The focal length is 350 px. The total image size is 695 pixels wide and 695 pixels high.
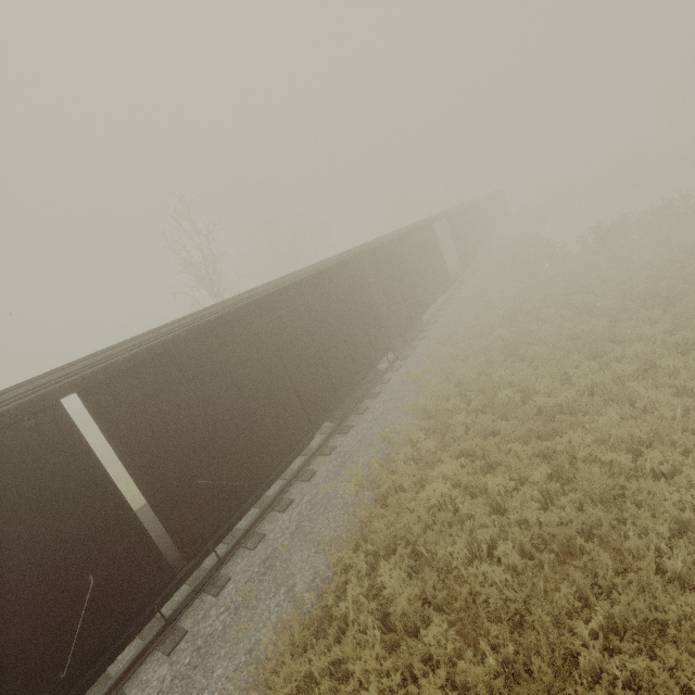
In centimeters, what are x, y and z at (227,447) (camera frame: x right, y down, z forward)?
(-236, 197, 682)

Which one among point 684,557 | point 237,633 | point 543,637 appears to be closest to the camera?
point 543,637

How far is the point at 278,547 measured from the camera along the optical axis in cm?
739

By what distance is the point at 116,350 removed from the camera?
6191mm

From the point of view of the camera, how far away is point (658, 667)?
3752mm

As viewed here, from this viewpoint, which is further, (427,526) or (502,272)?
(502,272)

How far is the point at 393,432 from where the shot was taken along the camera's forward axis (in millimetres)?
10109

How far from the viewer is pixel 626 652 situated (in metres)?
4.21

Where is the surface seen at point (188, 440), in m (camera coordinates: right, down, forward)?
(-2.85, 1.66, 6.23)

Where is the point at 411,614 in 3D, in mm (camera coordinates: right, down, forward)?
(980, 4115, 5363)

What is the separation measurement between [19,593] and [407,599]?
5151 mm

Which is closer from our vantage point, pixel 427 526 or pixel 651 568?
pixel 651 568

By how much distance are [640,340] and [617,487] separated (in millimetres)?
5898

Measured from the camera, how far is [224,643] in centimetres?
586

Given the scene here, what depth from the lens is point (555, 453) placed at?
745 cm

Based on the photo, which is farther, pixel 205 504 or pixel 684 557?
pixel 205 504

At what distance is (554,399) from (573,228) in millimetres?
32314

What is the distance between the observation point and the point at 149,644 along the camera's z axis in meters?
6.05

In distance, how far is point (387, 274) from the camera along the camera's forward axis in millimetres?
13594

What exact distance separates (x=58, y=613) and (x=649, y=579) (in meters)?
7.63

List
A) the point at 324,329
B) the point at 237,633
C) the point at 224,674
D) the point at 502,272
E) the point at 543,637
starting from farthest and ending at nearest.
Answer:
the point at 502,272 → the point at 324,329 → the point at 237,633 → the point at 224,674 → the point at 543,637
